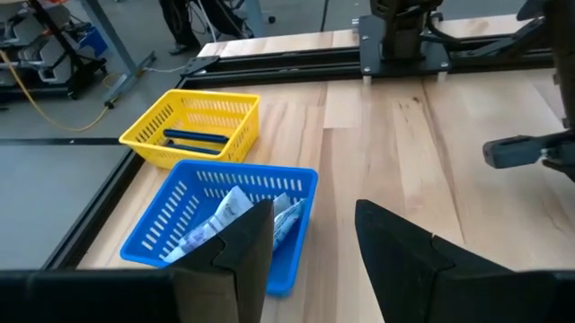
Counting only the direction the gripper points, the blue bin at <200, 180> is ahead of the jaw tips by 19.7 cm.
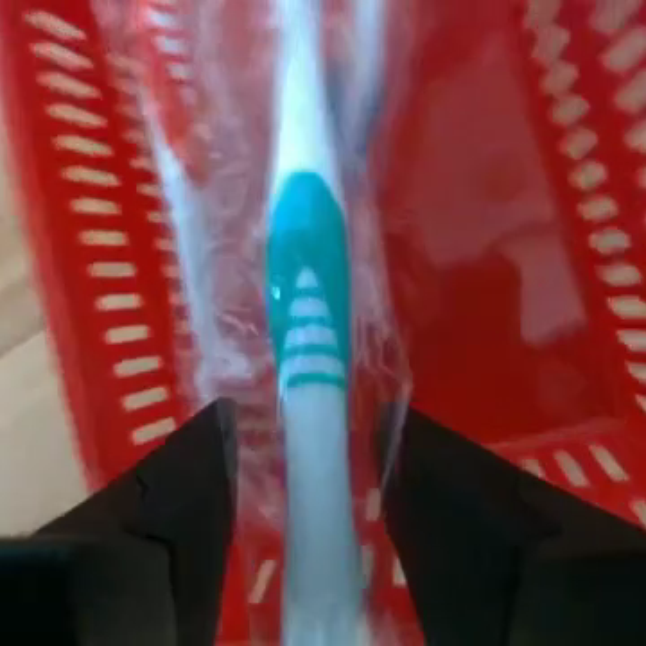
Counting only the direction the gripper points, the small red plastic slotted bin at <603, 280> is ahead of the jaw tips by 2.6 cm.
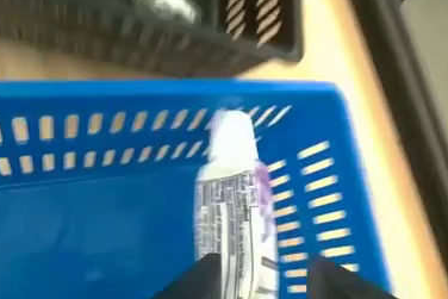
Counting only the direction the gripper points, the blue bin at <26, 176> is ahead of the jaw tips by 3.5 cm.
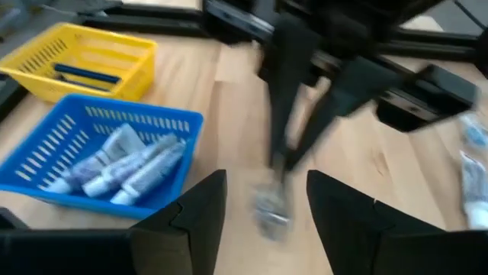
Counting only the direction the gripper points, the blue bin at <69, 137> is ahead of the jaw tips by 15.1 cm.
